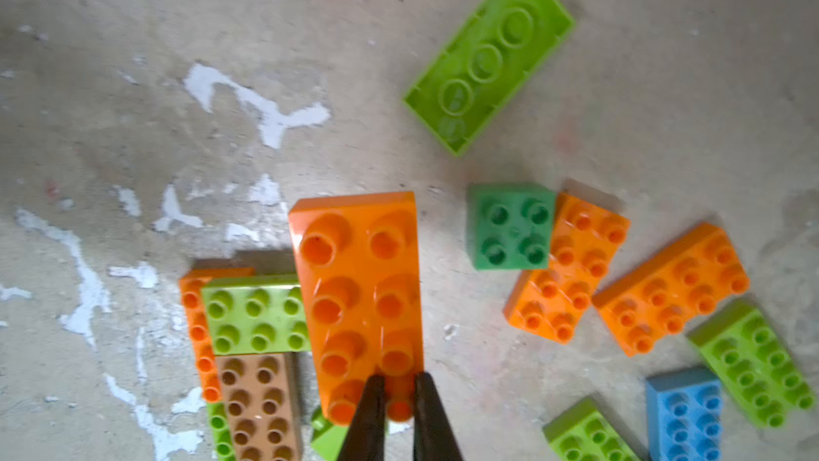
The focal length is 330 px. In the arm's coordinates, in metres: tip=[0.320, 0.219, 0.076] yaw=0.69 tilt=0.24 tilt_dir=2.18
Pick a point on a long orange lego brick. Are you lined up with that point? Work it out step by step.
Long orange lego brick: pixel (361, 279)
Going straight down, the gripper lands at: (397, 392)
Offset right in the image ≈ -0.010 m
Offset up in the image ≈ 0.035 m
Image right, in the arm's axes = (cos(yaw), sin(yaw)) = (cos(0.69), sin(0.69)) = (0.771, 0.637)
Image up, in the arm's axes = (-sin(yaw), cos(yaw)) = (-0.637, 0.771)
Move = offset right · image right + offset up · image up = -0.010 · (0.771, 0.637) + 0.035 · (-0.637, 0.771) = (-0.030, 0.021) m
New position = tip + move = (0.320, 0.219) + (-0.030, 0.021) = (0.290, 0.240) m
Length of the move = √((-0.030)² + 0.021²) = 0.037 m
Lined up (within 0.02 m)? 0.037 ≥ 0.02, so no
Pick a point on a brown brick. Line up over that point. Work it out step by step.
Brown brick: pixel (258, 410)
Going straight down, the gripper lands at: (397, 392)
Offset right in the image ≈ -0.065 m
Offset up in the image ≈ -0.052 m
Image right, in the arm's axes = (cos(yaw), sin(yaw)) = (cos(0.69), sin(0.69)) = (0.771, 0.637)
Image up, in the arm's axes = (-sin(yaw), cos(yaw)) = (-0.637, 0.771)
Move = offset right · image right + offset up · image up = -0.065 · (0.771, 0.637) + (-0.052) · (-0.637, 0.771) = (-0.017, -0.081) m
New position = tip + move = (0.320, 0.219) + (-0.017, -0.081) = (0.303, 0.138) m
Length of the move = √((-0.017)² + (-0.081)²) = 0.083 m
Already lined up (within 0.02 m)? 0.083 ≥ 0.02, so no
